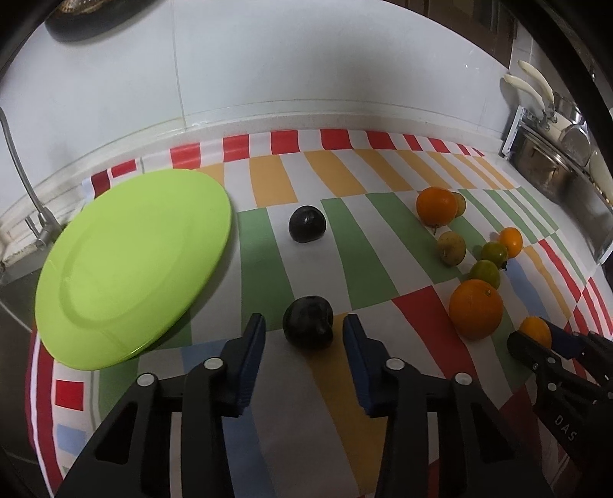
The distance of the lime green plate at [130, 261] from the dark plum at [307, 323] is about 16 centimetres.
Edge to edge, the dark plum spans 3 centimetres.
From the look of it, the dark plum is 11 centimetres from the camera.
